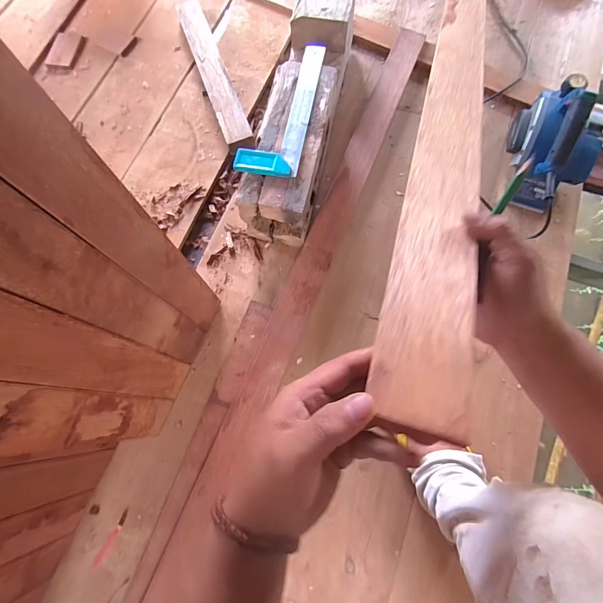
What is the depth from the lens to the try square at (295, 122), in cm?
65.1
